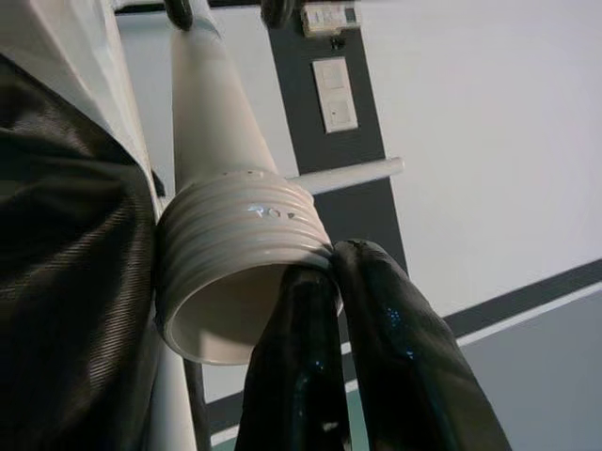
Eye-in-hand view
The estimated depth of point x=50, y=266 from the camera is 74 millimeters.
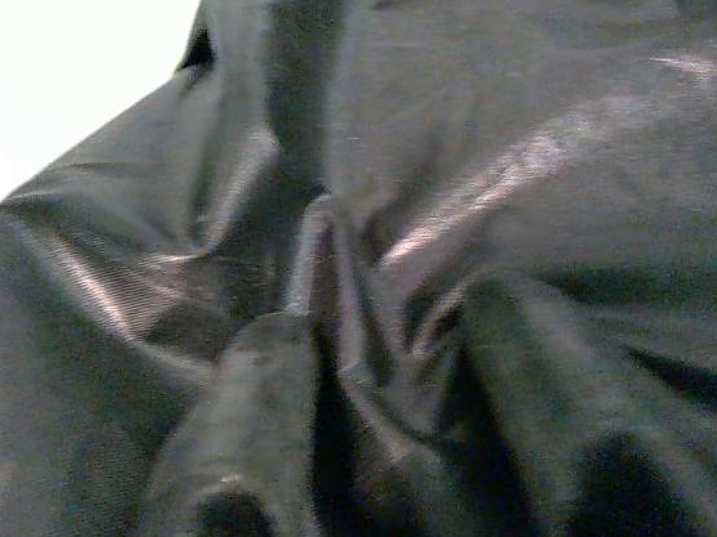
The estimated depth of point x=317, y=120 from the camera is 114 millimeters.
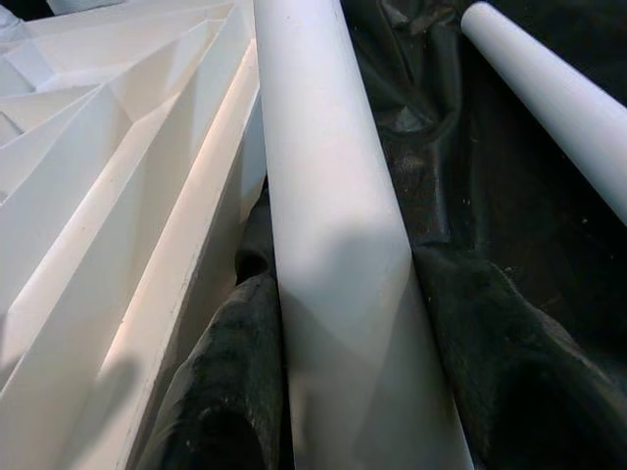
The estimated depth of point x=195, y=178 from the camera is 158 millimeters.
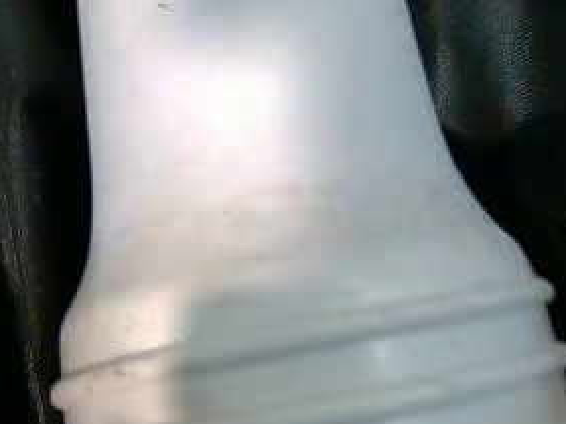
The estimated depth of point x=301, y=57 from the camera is 75 millimeters.
